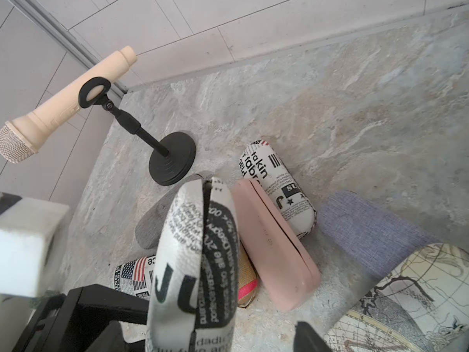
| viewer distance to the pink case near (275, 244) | 0.315 m |
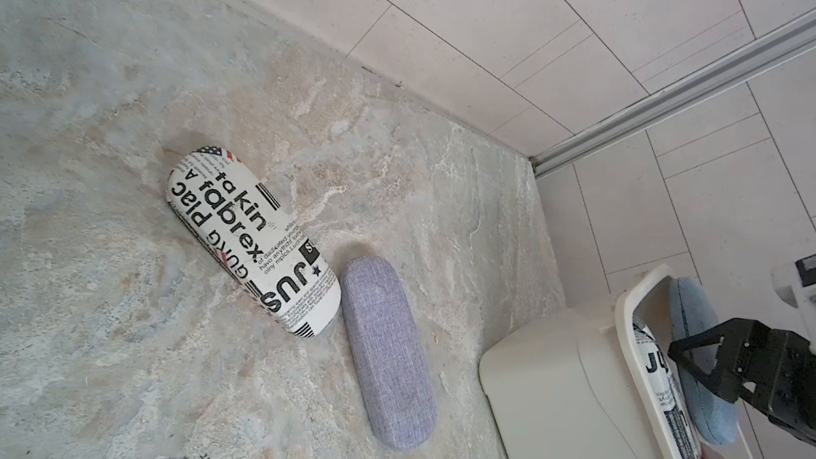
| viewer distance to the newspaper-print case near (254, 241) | 0.308 m |
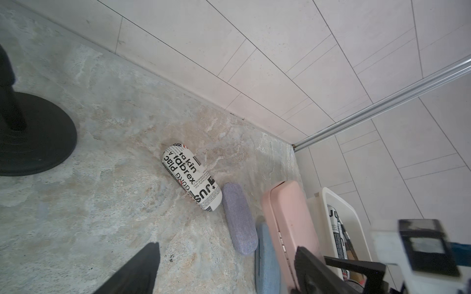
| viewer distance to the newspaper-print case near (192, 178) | 0.336 m |
